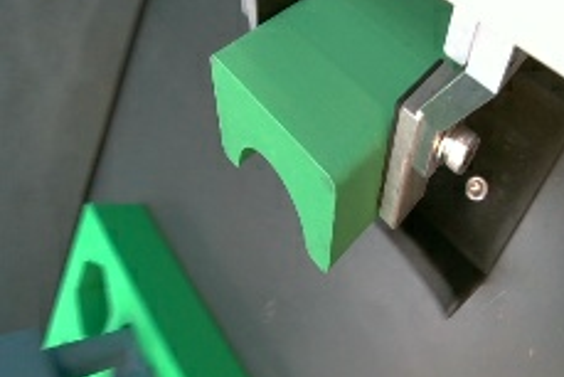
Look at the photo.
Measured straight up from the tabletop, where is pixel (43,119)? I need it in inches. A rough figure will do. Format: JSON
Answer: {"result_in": 2}
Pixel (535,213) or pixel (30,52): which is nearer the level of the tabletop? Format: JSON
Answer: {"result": "pixel (535,213)"}
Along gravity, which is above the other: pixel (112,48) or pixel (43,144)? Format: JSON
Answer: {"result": "pixel (43,144)"}
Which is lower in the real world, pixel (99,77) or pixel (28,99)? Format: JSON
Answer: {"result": "pixel (99,77)"}
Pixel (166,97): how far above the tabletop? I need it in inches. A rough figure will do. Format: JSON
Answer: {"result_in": 0}
